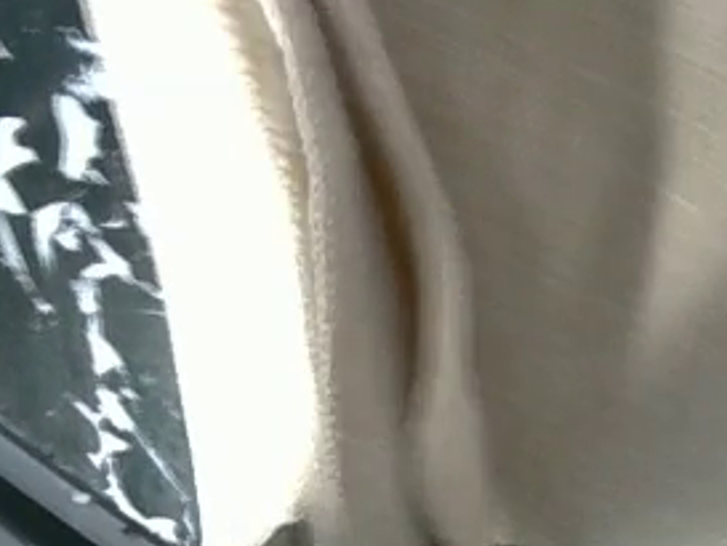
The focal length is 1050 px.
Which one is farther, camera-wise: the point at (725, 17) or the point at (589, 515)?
point at (589, 515)
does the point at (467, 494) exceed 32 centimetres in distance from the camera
nope
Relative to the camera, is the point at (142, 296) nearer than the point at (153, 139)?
nope
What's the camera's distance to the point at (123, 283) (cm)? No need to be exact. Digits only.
18
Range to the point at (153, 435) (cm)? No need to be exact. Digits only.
20
